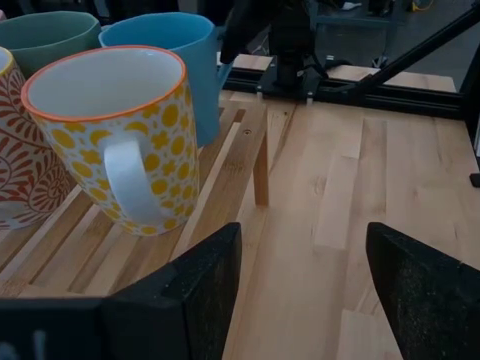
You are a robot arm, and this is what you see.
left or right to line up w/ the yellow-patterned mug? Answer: left
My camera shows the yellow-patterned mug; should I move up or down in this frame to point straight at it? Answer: up
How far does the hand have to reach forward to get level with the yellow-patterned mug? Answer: 54mm
